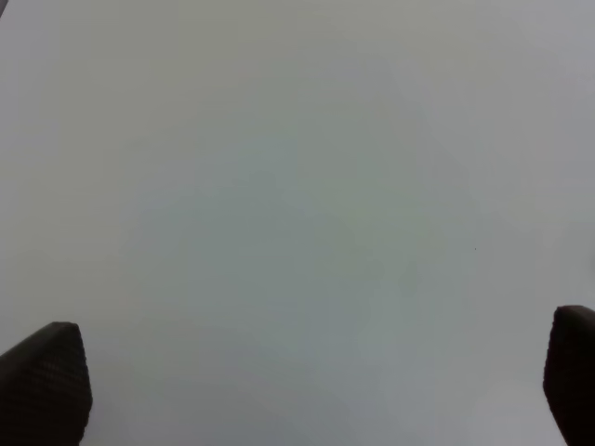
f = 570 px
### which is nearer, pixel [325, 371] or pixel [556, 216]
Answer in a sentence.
Between pixel [325, 371] and pixel [556, 216], the one that comes first in depth is pixel [325, 371].

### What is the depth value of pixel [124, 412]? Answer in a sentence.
Pixel [124, 412] lies at roughly 13.5 inches from the camera.

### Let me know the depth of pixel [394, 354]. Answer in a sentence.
The camera's distance to pixel [394, 354] comes out to 14.7 inches.

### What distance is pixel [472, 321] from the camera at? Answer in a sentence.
Along the camera's viewing axis, pixel [472, 321] is 15.4 inches out.

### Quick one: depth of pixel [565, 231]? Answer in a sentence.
Pixel [565, 231] is at a depth of 17.0 inches.

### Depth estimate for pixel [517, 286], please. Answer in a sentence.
Pixel [517, 286] has a depth from the camera of 16.0 inches.

